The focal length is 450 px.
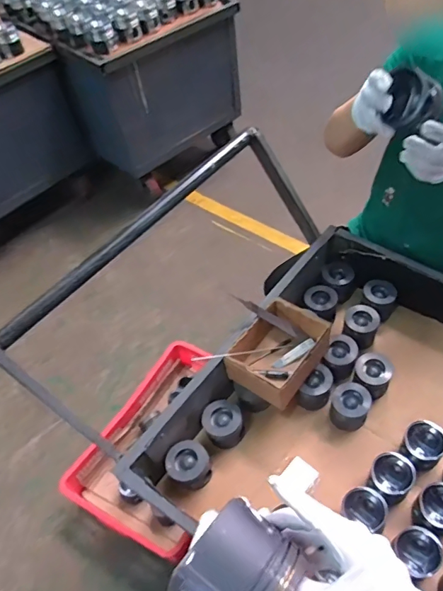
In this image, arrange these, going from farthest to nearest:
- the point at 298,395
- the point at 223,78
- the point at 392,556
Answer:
the point at 223,78 > the point at 298,395 > the point at 392,556

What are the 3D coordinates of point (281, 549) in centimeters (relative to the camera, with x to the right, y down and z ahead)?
(4.5, 19.2, 31.7)

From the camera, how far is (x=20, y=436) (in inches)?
65.61

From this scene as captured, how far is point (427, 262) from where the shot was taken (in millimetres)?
1125

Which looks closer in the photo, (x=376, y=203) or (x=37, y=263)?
(x=376, y=203)

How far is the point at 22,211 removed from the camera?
87.03 inches

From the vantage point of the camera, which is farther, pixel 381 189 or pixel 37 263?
pixel 37 263

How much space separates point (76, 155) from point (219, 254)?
0.779 metres

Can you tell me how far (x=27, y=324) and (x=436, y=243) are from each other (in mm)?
907

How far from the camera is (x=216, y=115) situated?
2.217 meters

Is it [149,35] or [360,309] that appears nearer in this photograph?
[360,309]

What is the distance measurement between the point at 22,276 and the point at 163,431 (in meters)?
1.603

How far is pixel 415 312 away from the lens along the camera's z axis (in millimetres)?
1111

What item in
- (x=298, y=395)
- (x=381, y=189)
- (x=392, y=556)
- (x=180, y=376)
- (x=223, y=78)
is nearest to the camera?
(x=392, y=556)

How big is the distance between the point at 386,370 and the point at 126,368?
3.471 ft

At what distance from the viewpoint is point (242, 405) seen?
99.5cm

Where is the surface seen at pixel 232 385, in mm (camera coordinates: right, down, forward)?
(26, 202, 987)

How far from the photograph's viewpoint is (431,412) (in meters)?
0.959

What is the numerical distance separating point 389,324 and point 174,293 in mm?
1204

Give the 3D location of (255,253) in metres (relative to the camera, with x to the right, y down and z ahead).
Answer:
(0.163, -0.180, 2.083)

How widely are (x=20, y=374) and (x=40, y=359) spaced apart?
1007mm

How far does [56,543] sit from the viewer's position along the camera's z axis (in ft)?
4.484

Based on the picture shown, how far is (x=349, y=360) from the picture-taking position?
0.999 meters
